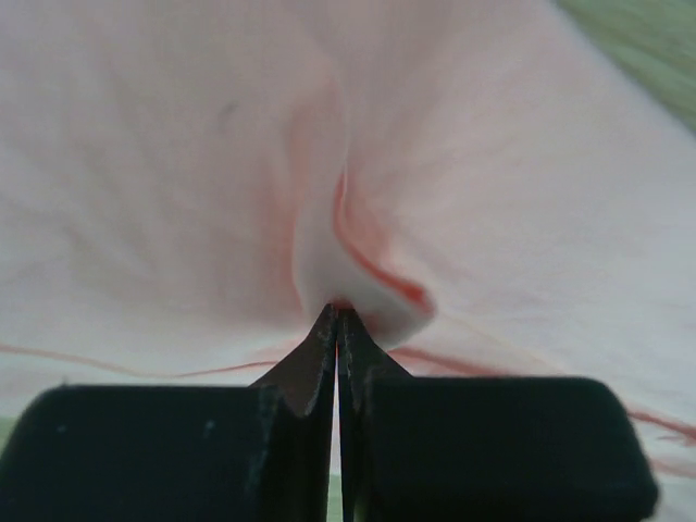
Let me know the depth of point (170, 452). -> It's 3.1 cm away.
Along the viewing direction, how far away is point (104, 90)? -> It's 13.3 cm away.
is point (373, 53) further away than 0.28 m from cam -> No.
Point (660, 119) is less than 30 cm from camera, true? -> Yes.
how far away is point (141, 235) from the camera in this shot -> 15.9 cm from the camera.
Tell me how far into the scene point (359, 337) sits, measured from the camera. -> Maybe 11.3 cm.
